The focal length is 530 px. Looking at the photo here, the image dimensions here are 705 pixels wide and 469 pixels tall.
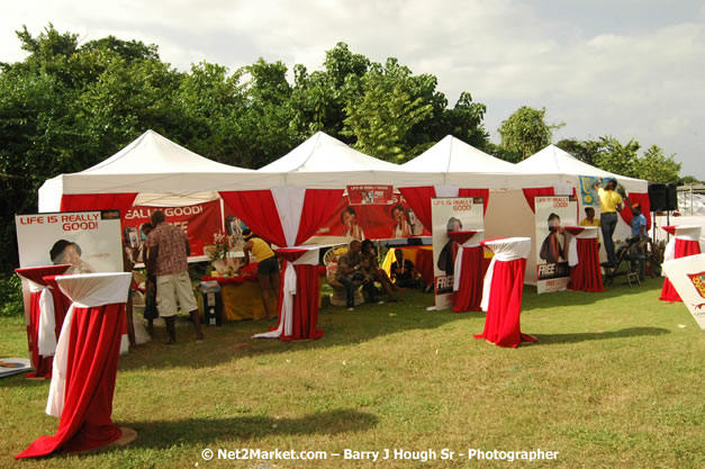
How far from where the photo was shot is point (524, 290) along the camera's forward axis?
9.84 m

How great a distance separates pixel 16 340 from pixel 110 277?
189 inches

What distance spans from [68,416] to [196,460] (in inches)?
34.9

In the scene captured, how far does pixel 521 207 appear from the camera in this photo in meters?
10.7

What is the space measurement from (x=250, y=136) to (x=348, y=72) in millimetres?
6077

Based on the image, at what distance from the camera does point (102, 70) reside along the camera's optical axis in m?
17.0

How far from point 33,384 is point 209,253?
4031 mm

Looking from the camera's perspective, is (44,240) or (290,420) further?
(44,240)

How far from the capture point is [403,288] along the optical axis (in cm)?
1025

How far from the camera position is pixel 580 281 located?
9.57 meters

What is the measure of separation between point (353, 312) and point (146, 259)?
3.31m

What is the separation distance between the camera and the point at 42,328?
5.06 metres

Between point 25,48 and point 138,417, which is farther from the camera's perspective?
point 25,48

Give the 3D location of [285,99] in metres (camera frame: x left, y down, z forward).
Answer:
(2.57, -5.13, 20.30)

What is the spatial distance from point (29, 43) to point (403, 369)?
67.3 ft

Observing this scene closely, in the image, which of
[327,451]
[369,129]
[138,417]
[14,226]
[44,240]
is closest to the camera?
[327,451]

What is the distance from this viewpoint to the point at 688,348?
5.41m

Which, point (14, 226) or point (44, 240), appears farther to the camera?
point (14, 226)

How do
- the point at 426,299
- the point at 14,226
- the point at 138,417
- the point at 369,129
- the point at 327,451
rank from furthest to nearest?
the point at 369,129 → the point at 14,226 → the point at 426,299 → the point at 138,417 → the point at 327,451

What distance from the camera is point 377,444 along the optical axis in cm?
347

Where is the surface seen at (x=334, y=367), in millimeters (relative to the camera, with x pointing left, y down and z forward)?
(179, 1318, 5297)

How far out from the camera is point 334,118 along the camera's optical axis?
1958 centimetres

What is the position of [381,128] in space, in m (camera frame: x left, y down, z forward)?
(-0.91, -3.30, 16.67)
